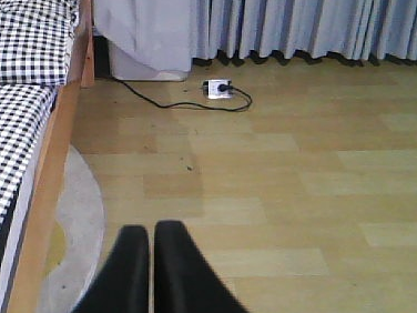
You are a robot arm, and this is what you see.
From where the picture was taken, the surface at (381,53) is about 2.56 m away.
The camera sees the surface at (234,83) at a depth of 2.39 m.
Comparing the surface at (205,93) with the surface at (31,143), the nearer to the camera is the surface at (31,143).
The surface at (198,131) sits 2.02 m from the camera.
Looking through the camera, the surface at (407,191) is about 1.80 m away.
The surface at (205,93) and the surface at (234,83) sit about 0.17 m from each other.
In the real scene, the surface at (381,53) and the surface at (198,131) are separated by 1.04 m, point to point.
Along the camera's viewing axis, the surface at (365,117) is 2.18 m out.
